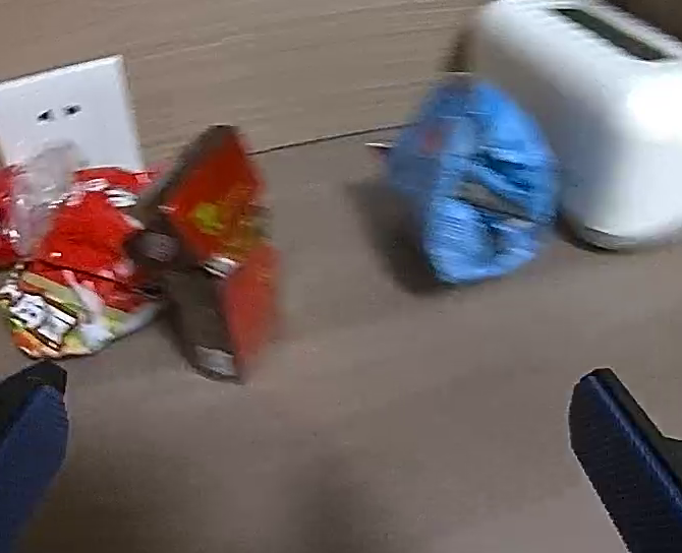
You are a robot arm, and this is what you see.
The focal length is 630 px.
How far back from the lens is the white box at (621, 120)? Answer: 275 mm.
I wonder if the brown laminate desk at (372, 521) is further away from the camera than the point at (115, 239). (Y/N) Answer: N.
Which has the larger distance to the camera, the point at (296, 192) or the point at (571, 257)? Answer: The point at (296, 192).
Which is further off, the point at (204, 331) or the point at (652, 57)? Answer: The point at (652, 57).
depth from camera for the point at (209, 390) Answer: 273 mm.
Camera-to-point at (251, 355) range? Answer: 287 mm.
